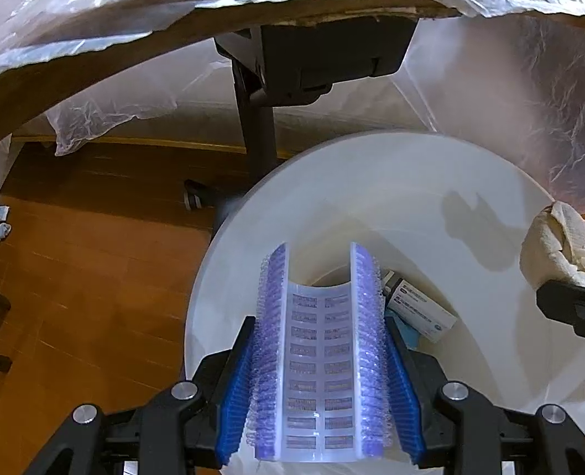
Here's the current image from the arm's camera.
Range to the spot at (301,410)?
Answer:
81 mm or so.
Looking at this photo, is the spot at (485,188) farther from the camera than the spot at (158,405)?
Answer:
yes
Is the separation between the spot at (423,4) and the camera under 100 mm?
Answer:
yes
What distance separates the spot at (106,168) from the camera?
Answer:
Roughly 1075 mm.
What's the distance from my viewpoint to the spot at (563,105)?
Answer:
I'd say 320 mm.
